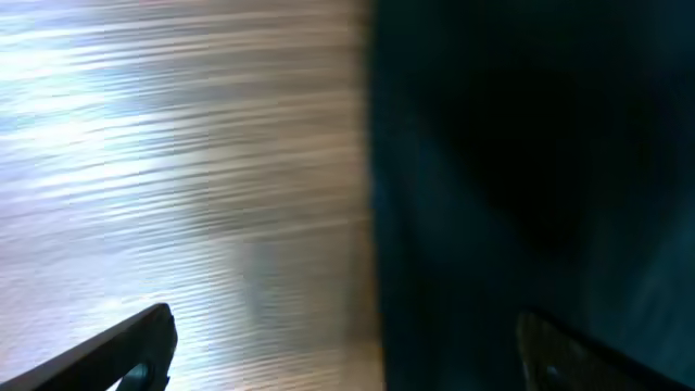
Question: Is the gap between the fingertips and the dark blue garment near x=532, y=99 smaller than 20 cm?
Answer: yes

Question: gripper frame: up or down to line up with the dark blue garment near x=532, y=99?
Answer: up

